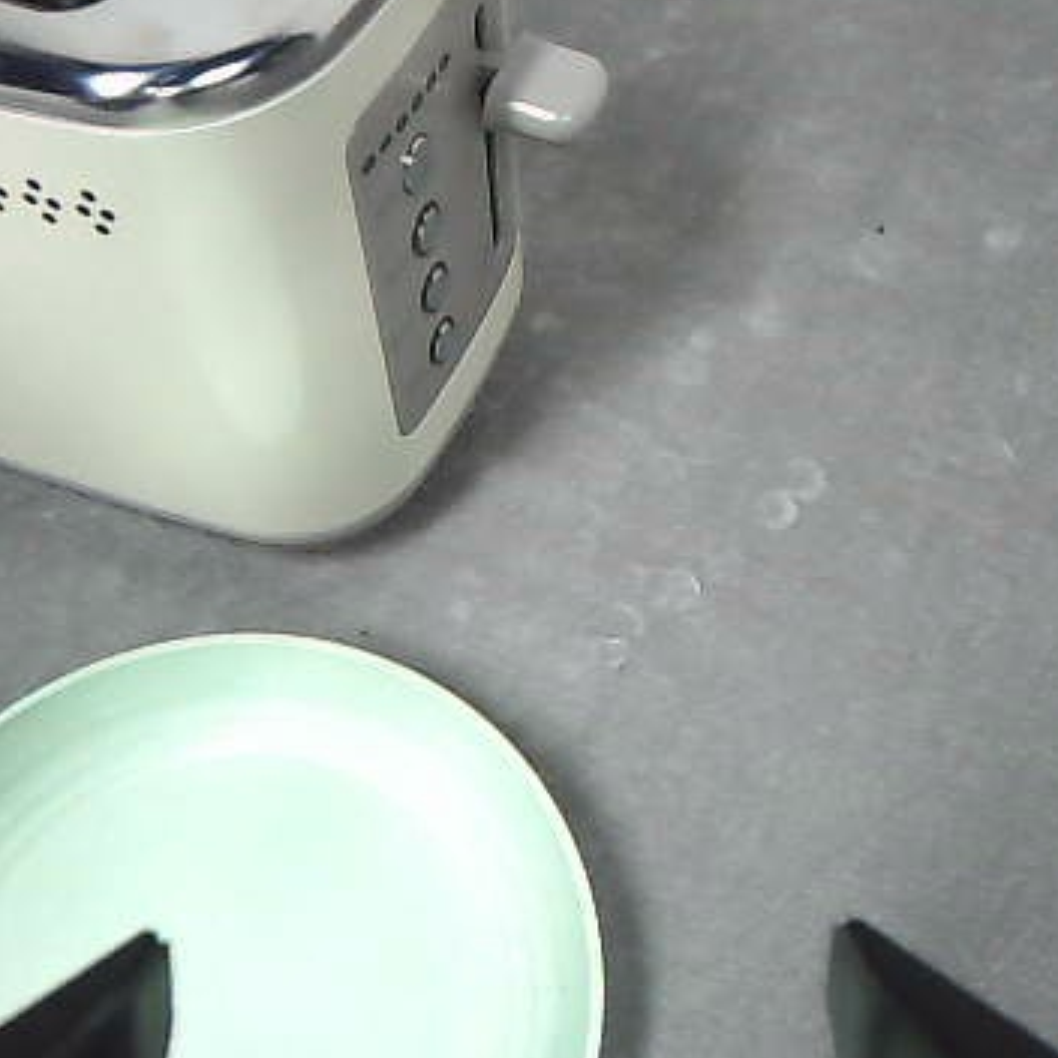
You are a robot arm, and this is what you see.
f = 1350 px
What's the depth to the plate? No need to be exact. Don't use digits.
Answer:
fourteen inches
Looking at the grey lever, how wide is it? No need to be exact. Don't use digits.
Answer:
one inch
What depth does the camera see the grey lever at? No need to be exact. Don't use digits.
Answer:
fourteen inches
